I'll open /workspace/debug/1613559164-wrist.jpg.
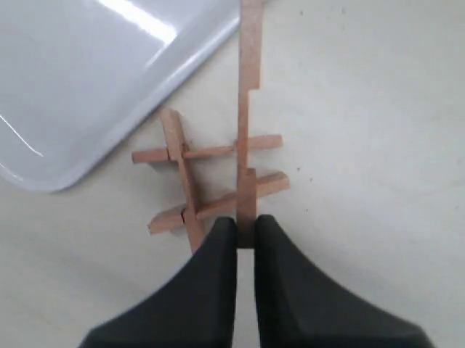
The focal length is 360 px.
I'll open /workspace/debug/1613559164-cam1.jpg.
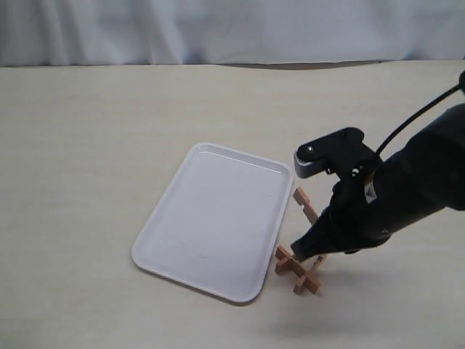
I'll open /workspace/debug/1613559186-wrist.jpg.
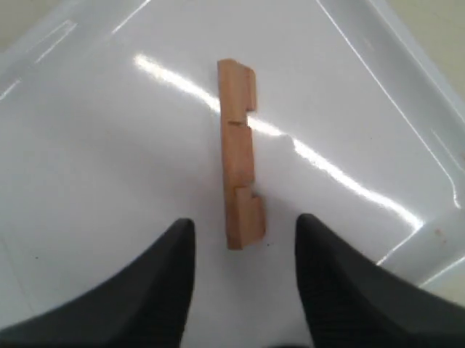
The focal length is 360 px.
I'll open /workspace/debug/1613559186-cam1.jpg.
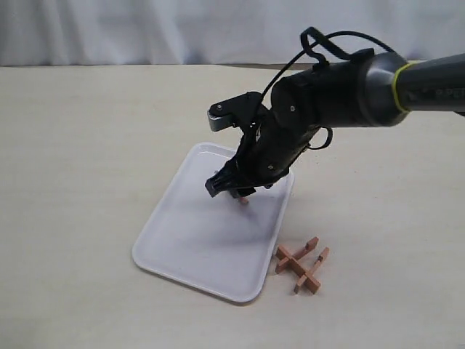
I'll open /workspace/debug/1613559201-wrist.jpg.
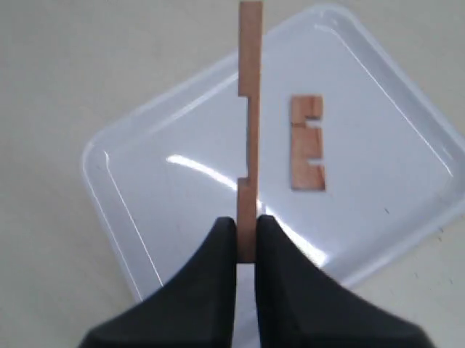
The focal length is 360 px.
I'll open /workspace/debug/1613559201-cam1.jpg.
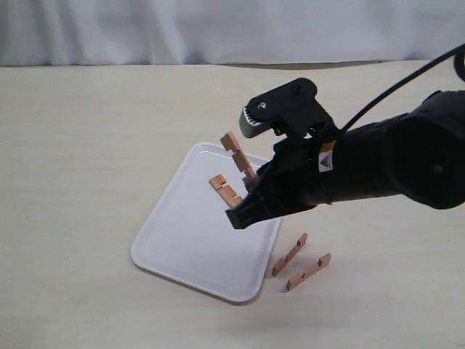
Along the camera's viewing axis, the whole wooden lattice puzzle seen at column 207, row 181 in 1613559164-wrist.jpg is 206mm out.
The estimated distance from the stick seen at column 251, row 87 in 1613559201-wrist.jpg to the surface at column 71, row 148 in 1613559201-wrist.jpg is 237mm.
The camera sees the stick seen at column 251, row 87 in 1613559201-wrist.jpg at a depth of 110mm.
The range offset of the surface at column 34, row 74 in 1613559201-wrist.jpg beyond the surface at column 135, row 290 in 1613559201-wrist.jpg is 69mm.
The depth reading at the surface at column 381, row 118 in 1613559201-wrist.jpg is 286mm.
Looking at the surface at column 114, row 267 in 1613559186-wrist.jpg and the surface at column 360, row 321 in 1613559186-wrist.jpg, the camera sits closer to the surface at column 360, row 321 in 1613559186-wrist.jpg.
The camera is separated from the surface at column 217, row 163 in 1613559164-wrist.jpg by 205mm.
